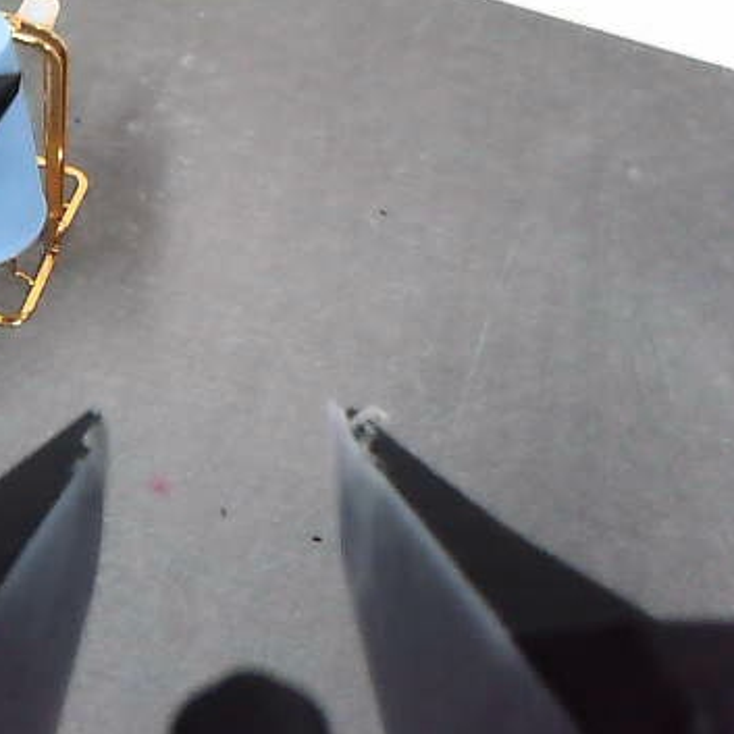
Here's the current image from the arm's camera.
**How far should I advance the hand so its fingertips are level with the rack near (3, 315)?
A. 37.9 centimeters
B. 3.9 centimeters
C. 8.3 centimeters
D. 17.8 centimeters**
A

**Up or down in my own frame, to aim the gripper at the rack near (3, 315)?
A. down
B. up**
A

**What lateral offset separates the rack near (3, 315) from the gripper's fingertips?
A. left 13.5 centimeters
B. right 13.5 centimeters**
A

